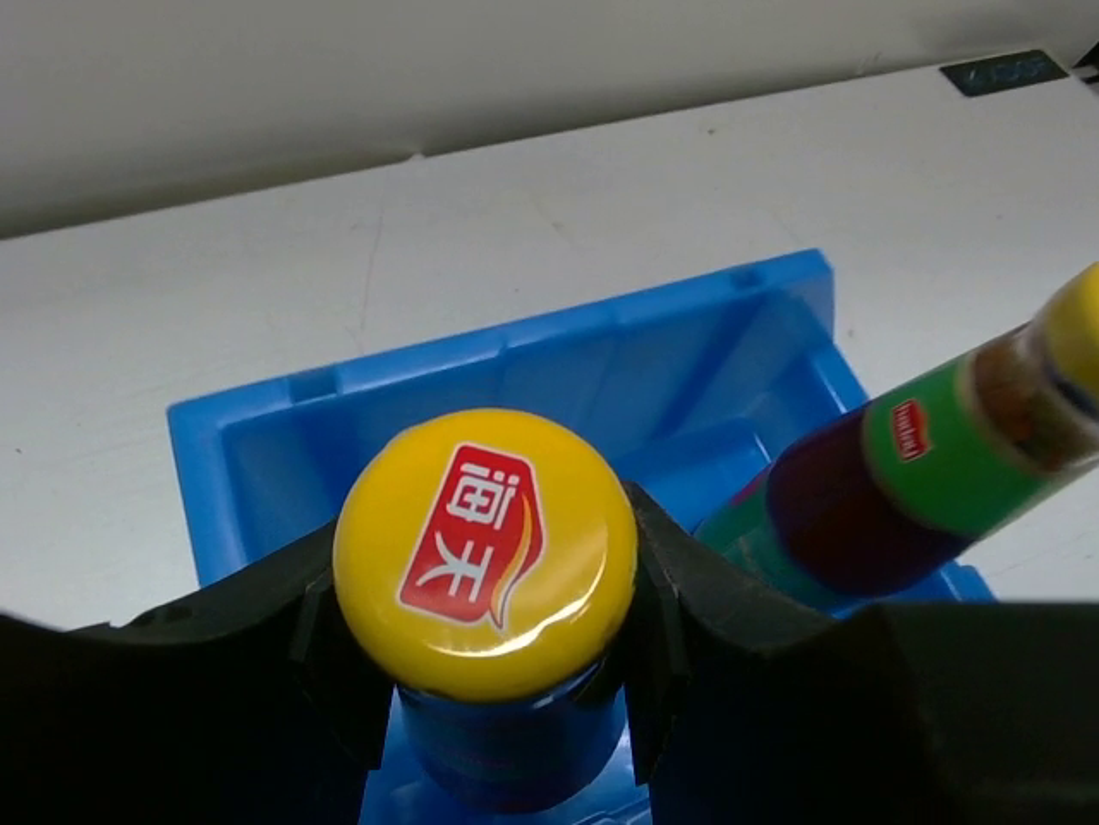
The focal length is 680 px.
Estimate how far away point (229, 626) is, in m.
0.070
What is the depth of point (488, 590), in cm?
8.0
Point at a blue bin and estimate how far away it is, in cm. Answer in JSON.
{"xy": [689, 378], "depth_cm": 25.5}
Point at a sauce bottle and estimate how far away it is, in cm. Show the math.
Position in the image: (883, 494)
Edges: (892, 391), (979, 539)
Apparent size = sqrt((979 - 892)^2 + (539 - 391)^2) = 172 px
Actual size: about 4.0 cm
Distance = focal length * actual size / apparent size = 680 * 4.0 / 172 = 15.8 cm
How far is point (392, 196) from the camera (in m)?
0.358
